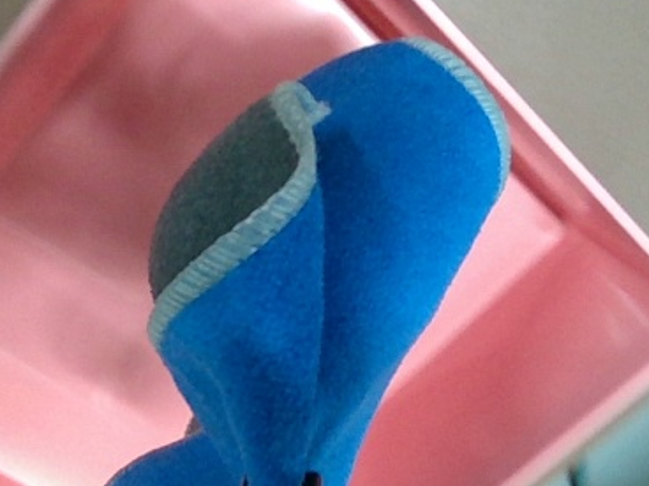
Calculate the distance from the spot at pixel (471, 150) to the spot at pixel (524, 51). Use cm. 16.1 cm
Calculate the distance from the spot at pixel (89, 358) to the spot at pixel (13, 476). Use cm. 8.7 cm
Calculate the distance from the spot at pixel (224, 157) to the spot at pixel (203, 419). Use cm. 5.9 cm
Where along the depth axis is the spot at pixel (524, 51), counting from the camera in cm? 30.7 cm
Depth reading at the spot at pixel (244, 338) in cm? 13.4 cm
Let me know whether the spot at pixel (13, 476) is farther from the camera than 80 cm. True or false? false
Would the spot at pixel (89, 358) be farther from the viewpoint than the spot at pixel (203, 419)? True or false? true
Say the depth of the spot at pixel (224, 157). Use cm. 15.7 cm
